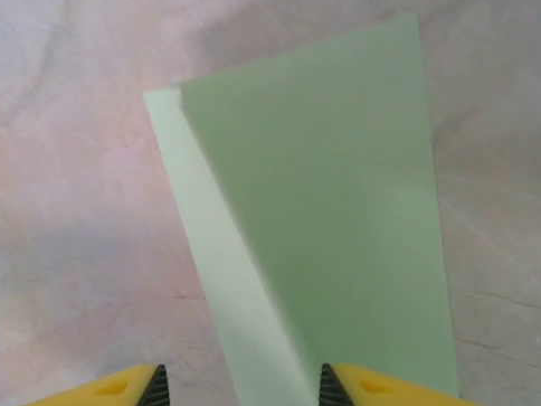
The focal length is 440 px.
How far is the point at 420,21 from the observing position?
12.2cm

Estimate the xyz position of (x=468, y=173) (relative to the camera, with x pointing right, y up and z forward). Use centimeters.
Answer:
(5.4, 0.8, 12.4)

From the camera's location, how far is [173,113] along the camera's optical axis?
18.6 cm

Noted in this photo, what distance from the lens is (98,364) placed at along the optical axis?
0.969ft

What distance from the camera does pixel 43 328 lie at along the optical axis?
0.344m

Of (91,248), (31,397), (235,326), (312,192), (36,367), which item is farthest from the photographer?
(31,397)

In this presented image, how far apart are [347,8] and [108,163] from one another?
147 mm

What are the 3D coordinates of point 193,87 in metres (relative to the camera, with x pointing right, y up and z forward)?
(-0.031, 0.046, 0.176)

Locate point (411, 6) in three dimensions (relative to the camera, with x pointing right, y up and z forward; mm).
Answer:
(38, 52, 122)

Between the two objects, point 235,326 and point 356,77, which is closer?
point 356,77

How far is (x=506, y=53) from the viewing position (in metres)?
0.112

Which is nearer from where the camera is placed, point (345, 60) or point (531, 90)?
point (531, 90)

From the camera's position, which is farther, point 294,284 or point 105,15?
point 105,15

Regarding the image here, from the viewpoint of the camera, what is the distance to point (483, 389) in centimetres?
13.6

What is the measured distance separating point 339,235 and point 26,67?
21.7 cm

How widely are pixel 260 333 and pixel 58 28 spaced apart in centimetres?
18.5

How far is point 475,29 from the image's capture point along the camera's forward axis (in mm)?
115

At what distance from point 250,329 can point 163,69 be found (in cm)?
11.8

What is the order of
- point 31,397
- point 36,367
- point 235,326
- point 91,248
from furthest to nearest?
point 31,397, point 36,367, point 91,248, point 235,326

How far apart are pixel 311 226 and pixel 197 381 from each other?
0.404 ft

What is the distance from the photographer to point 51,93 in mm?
243

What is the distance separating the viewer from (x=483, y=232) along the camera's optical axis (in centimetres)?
12.5
